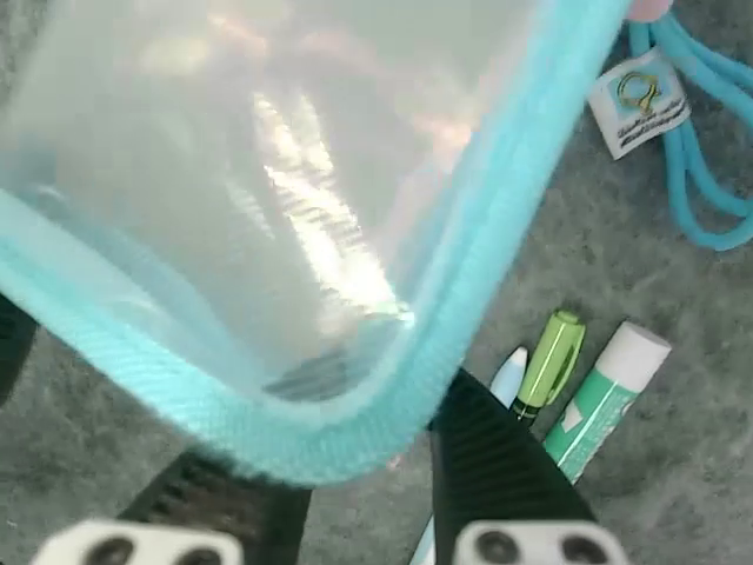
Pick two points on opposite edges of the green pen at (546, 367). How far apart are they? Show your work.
Actual size ≈ 1.6 cm
Opposite edges: (530, 360), (567, 377)
Apparent size = sqrt((567 - 530)^2 + (377 - 360)^2) = 41 px
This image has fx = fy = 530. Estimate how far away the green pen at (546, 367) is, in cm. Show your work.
Depth = focal length * actual size / apparent size = 530 * 1.6 / 41 = 20.7 cm
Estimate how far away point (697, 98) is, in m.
0.19
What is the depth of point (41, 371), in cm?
22.8
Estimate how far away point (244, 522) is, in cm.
8.0
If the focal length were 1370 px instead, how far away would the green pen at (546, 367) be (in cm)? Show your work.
Depth = focal length * actual size / apparent size = 1370 * 1.6 / 41 = 53.5 cm
